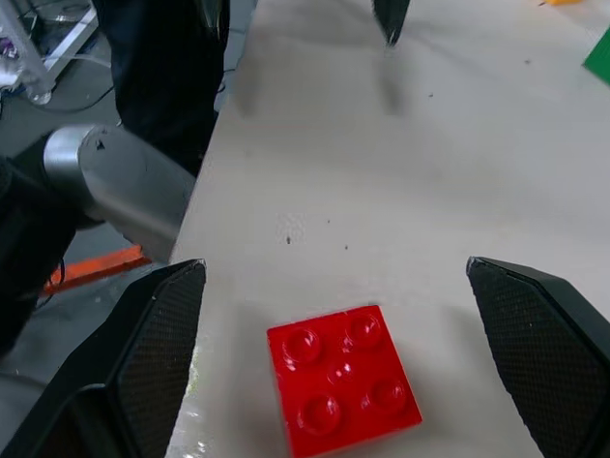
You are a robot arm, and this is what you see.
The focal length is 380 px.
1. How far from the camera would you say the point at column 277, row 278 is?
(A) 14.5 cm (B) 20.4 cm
A
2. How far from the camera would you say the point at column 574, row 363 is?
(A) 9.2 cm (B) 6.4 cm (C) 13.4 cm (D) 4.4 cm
B
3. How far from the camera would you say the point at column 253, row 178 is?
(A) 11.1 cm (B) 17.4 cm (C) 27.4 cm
B
